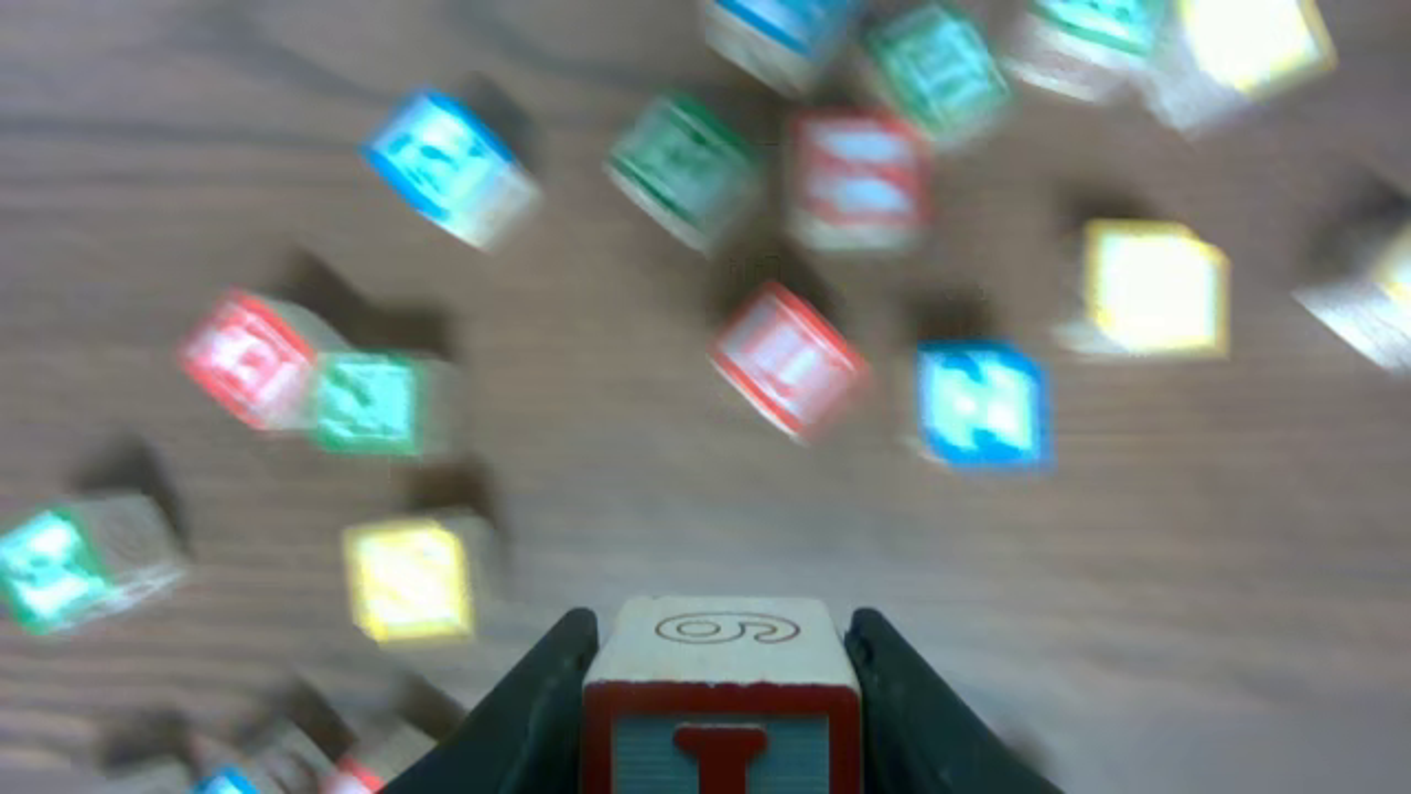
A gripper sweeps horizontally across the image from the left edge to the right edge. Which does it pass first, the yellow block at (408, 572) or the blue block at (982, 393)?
The yellow block
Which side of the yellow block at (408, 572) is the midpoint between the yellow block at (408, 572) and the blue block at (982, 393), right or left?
Right
